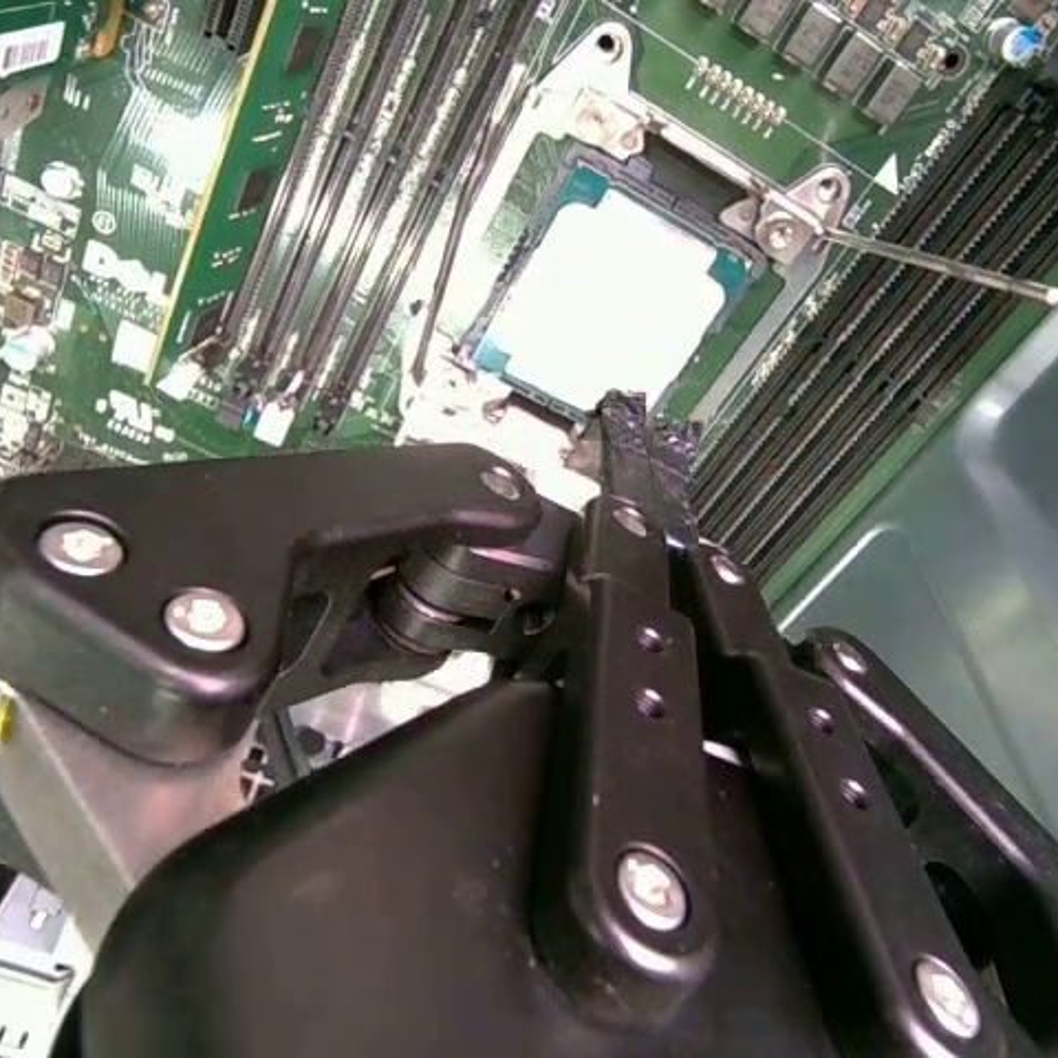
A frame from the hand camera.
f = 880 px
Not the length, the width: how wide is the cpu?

The breadth of the cpu is about 4 cm.

